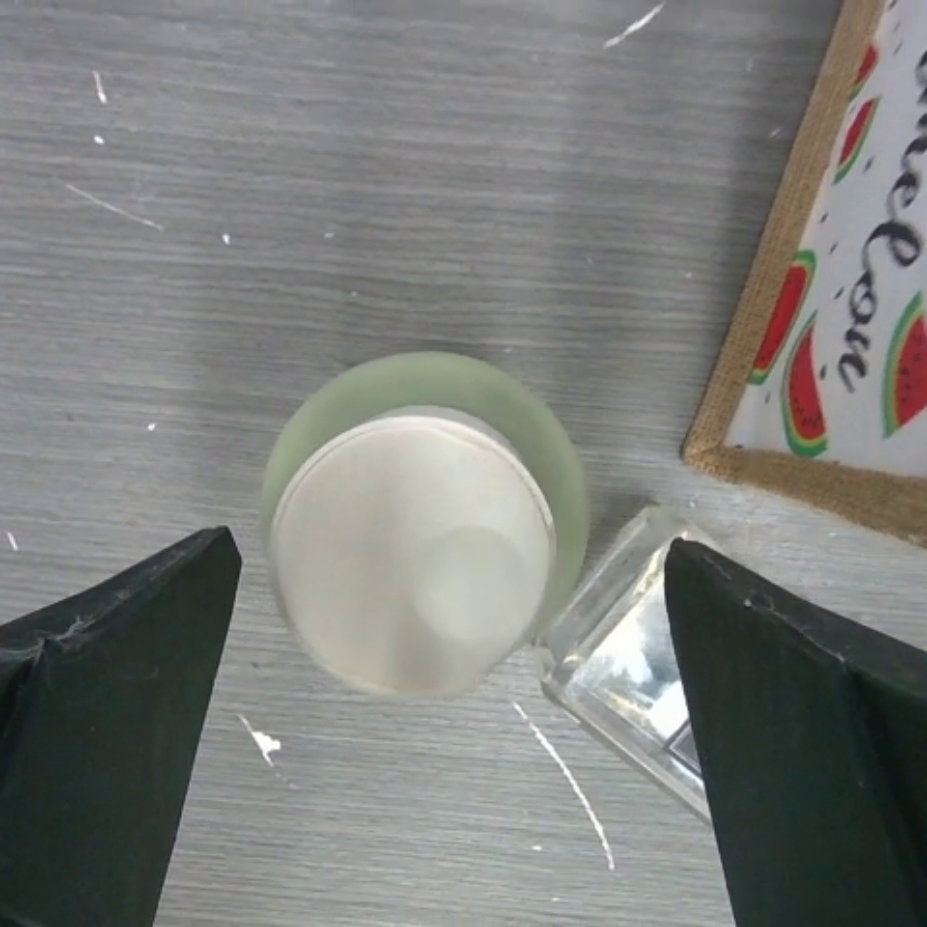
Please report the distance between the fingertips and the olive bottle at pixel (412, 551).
That's about 30 millimetres.
